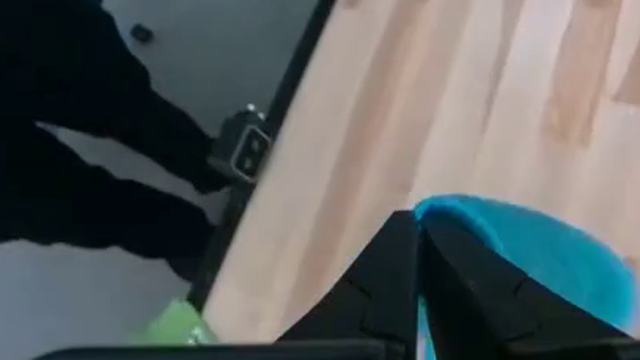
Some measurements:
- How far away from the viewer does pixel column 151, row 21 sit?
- About 69 inches.
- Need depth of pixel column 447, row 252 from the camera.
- About 3 inches.
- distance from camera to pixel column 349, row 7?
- About 21 inches.
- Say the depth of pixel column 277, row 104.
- About 20 inches.
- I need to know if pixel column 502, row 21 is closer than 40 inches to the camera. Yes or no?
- Yes.
